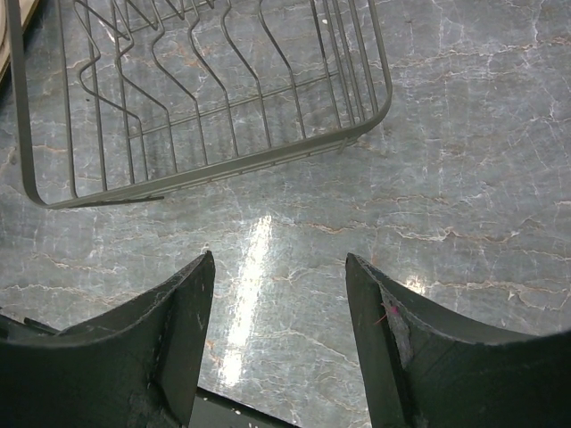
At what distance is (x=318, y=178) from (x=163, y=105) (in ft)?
0.54

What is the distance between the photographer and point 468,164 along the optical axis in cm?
27.7

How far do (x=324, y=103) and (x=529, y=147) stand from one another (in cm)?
16.7

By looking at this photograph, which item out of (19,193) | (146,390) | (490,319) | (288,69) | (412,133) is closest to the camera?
(146,390)

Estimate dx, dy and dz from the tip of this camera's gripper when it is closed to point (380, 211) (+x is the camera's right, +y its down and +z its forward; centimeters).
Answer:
(8.2, -2.3, 14.1)

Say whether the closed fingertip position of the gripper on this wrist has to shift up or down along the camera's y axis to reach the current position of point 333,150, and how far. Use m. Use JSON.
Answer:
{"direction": "up", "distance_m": 0.075}

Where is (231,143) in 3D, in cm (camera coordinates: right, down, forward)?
(-4.9, -6.8, 32.8)

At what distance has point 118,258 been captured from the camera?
34.6cm

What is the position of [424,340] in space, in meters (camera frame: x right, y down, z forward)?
(0.027, 0.025, 0.068)

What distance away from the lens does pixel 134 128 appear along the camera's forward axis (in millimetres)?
357

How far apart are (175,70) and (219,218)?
0.16 meters

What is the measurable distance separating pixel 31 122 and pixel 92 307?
223 mm

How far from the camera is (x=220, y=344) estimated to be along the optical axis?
1.022ft

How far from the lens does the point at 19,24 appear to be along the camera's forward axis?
0.26m

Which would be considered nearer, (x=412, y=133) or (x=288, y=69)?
(x=412, y=133)

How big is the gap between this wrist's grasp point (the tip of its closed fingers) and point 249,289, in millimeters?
170

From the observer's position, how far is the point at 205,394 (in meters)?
0.31

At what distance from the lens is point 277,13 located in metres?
0.33

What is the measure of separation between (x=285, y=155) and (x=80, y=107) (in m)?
0.29

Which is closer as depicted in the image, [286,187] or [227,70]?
[286,187]

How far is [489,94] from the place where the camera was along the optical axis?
0.913 ft

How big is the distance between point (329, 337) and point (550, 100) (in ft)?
0.84

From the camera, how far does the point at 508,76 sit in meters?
0.28

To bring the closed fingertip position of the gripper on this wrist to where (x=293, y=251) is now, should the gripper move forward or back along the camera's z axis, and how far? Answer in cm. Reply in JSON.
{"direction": "forward", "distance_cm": 15.5}

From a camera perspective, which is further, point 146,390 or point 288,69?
point 288,69

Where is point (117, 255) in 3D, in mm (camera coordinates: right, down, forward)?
(-166, 40, 346)

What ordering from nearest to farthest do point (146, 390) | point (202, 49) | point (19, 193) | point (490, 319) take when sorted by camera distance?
point (146, 390) → point (490, 319) → point (202, 49) → point (19, 193)
